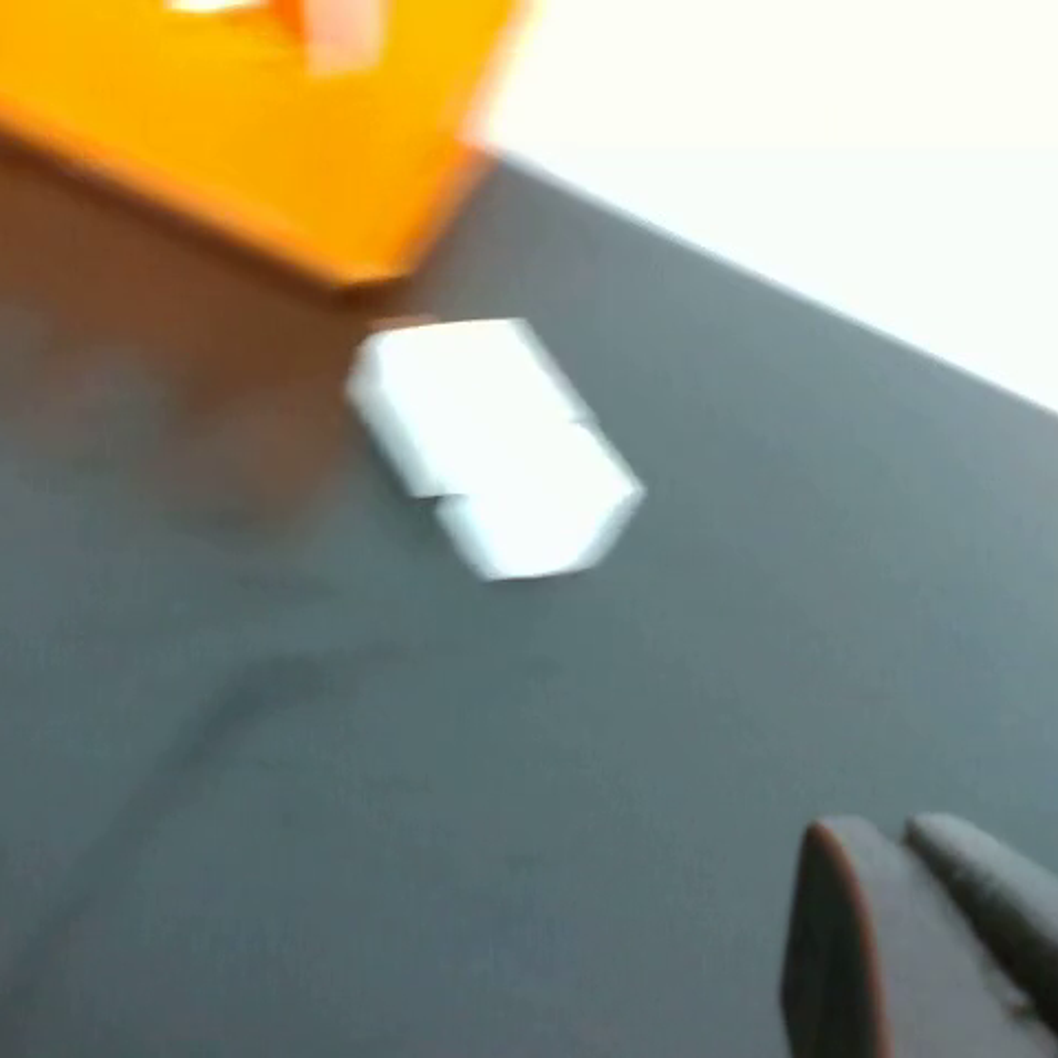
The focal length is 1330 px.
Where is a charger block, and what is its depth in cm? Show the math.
Location: (499, 452)
Edge pixels: (408, 327), (586, 568)
Apparent size = √((586 − 408)² + (568 − 327)²) = 300 px
Real size ≈ 9.9 cm
Distance = focal length × real size / apparent size = 1330 × 9.9 / 300 = 43.9 cm
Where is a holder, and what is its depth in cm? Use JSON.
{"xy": [214, 113], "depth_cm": 47.0}
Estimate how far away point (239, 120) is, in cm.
46.6
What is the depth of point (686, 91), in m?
0.57
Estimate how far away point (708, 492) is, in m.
0.48
